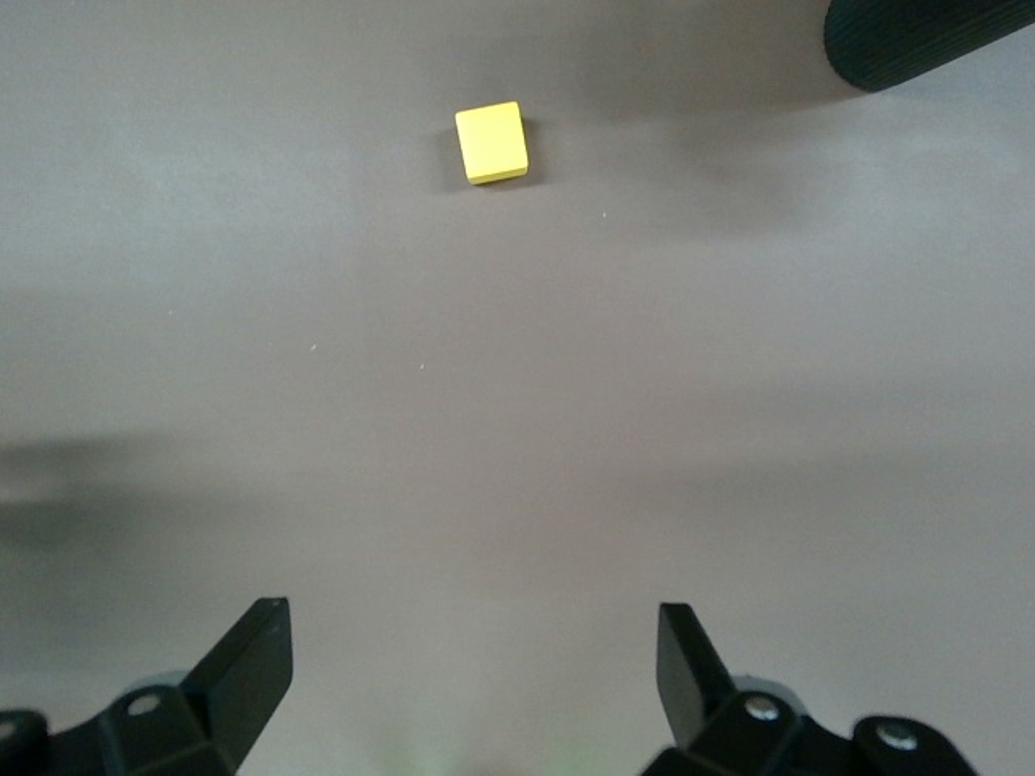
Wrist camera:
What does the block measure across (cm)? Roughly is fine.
5 cm.

